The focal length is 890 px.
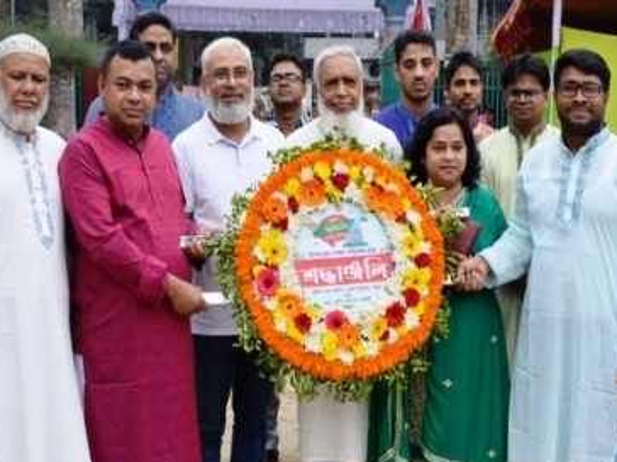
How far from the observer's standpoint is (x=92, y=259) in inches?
122

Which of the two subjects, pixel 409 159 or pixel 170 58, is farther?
pixel 170 58

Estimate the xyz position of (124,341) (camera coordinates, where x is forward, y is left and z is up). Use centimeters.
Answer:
(315, 65, -39)

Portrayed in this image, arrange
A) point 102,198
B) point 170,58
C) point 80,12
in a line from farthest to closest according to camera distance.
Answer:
point 80,12 > point 170,58 > point 102,198

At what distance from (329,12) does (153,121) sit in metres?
12.6

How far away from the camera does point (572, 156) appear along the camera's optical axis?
3308 millimetres

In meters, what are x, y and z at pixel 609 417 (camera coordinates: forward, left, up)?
(3.24, -1.07, -0.67)

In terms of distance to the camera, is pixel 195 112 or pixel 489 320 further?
pixel 195 112

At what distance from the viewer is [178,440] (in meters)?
3.24

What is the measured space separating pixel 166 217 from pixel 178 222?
69mm

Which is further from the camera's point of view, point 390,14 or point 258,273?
point 390,14

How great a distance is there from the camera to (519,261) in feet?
11.0

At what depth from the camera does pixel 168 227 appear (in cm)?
325

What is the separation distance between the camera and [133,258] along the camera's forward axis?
300 cm

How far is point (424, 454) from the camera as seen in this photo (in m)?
3.41

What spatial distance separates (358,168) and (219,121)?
0.69 meters

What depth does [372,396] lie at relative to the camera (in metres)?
3.52

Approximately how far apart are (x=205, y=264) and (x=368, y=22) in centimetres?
1383

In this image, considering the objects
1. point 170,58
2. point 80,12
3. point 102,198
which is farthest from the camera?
point 80,12

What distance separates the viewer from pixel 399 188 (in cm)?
332

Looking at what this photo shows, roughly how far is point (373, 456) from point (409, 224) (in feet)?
3.00

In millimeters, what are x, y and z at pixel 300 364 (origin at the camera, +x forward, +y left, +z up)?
(3249, 28, -484)

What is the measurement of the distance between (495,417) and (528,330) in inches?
14.2
